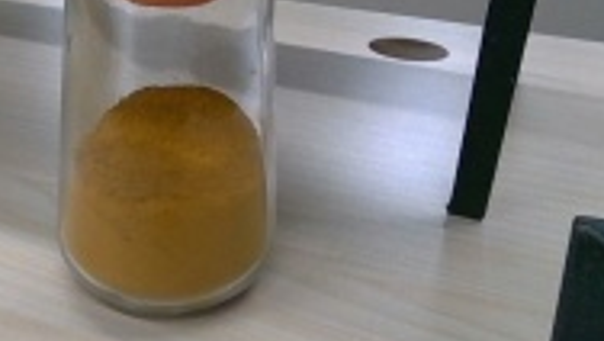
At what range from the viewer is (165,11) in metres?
0.19

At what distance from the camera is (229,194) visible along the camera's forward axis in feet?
0.72

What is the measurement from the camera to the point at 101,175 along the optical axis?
0.21m

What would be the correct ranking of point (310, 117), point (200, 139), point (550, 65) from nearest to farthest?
point (200, 139) < point (310, 117) < point (550, 65)

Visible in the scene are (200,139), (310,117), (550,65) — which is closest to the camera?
(200,139)

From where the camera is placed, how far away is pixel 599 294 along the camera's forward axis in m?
0.10

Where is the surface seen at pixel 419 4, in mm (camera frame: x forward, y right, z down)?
(1507, 231, -339)

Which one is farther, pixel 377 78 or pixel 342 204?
pixel 377 78

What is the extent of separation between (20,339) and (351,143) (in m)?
0.21

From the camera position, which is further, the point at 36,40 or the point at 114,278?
the point at 36,40

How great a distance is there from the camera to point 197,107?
0.21 meters

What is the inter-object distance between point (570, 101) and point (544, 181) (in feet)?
0.41

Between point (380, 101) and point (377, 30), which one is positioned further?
point (377, 30)

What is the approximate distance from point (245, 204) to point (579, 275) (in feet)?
0.46

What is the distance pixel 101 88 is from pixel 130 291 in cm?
6.6

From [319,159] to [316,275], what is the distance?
0.10m

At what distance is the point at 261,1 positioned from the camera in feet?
0.69

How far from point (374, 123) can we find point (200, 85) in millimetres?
209

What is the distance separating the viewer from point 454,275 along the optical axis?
0.28 metres

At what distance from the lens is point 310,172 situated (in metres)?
0.34

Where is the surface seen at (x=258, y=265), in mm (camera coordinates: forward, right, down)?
(247, -16, 34)

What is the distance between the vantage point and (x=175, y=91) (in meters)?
0.20

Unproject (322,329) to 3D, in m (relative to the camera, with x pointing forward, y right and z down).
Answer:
(0.237, 0.006, 0.053)
